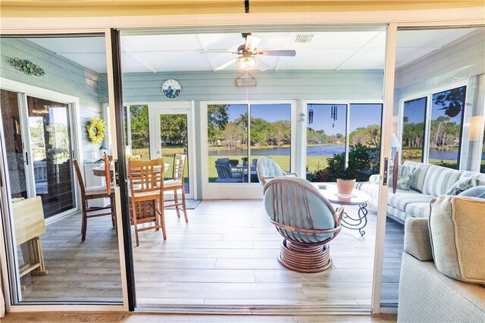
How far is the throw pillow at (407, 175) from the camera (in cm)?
205.1
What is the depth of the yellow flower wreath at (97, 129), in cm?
295.1
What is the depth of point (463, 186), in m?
2.055
